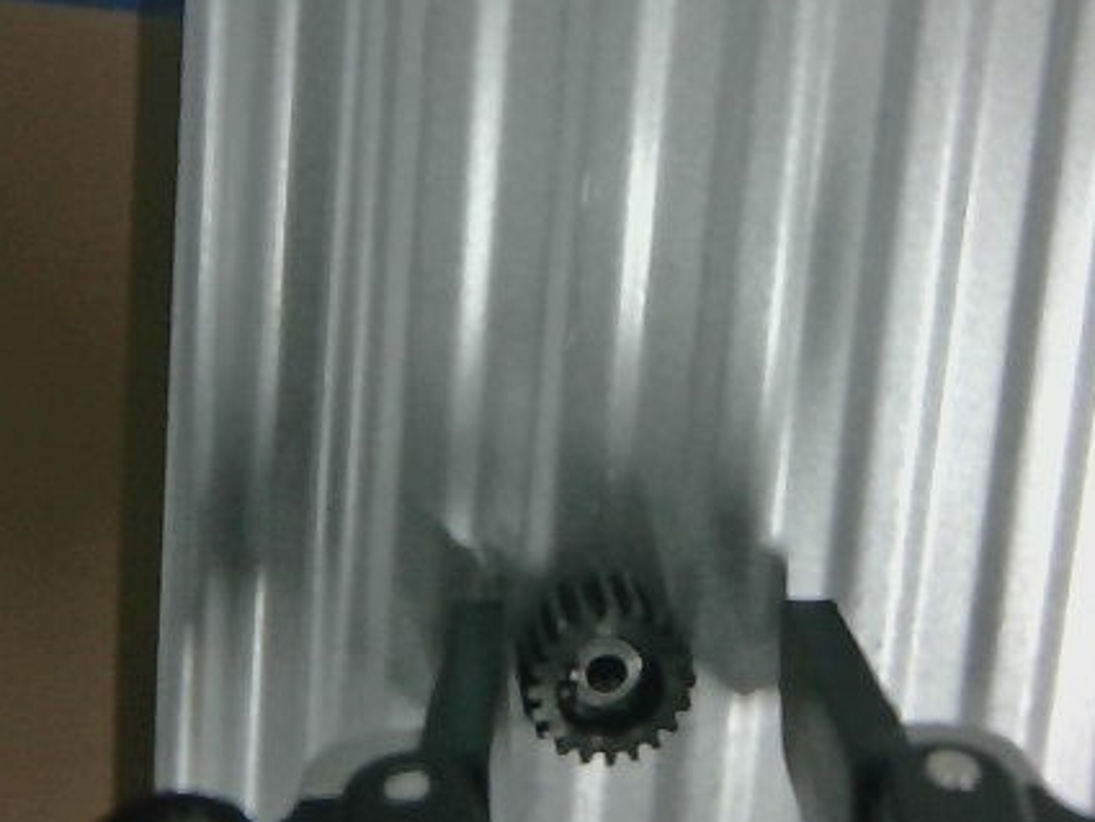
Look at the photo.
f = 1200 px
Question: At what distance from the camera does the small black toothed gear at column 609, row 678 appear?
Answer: 152 mm

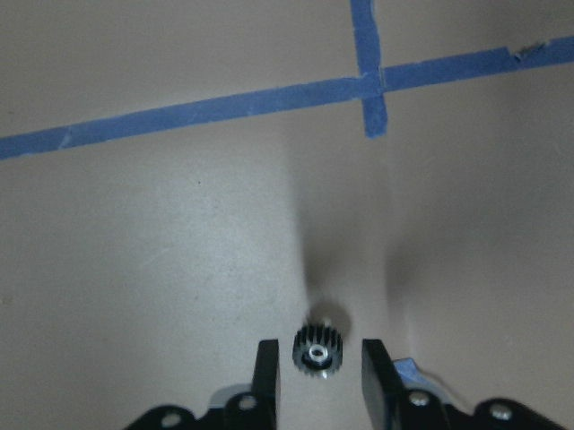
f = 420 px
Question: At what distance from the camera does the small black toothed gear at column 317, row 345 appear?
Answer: 182 mm

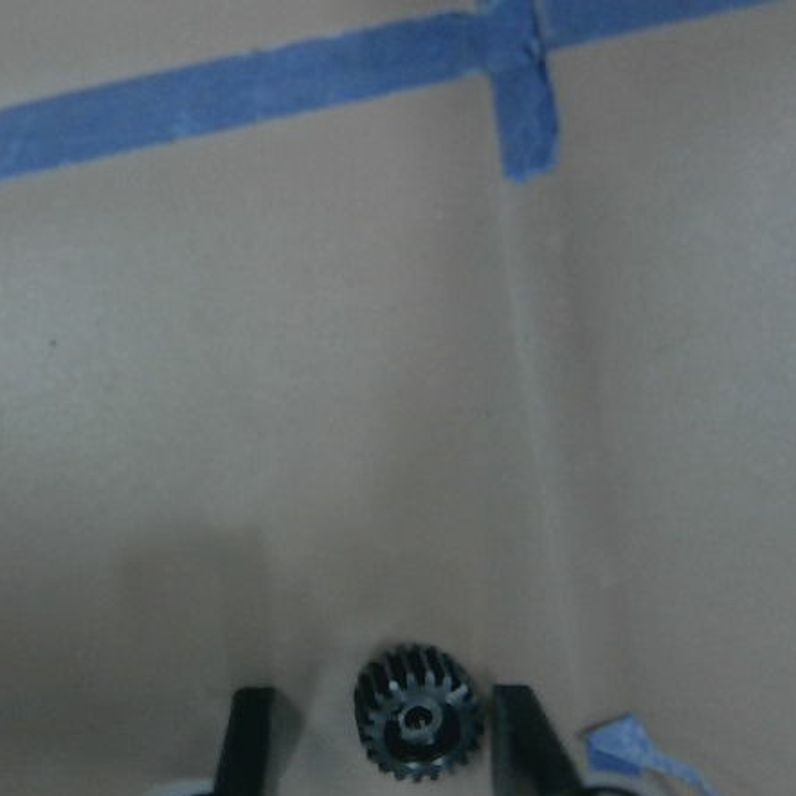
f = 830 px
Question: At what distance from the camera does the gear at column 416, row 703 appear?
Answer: 146 mm

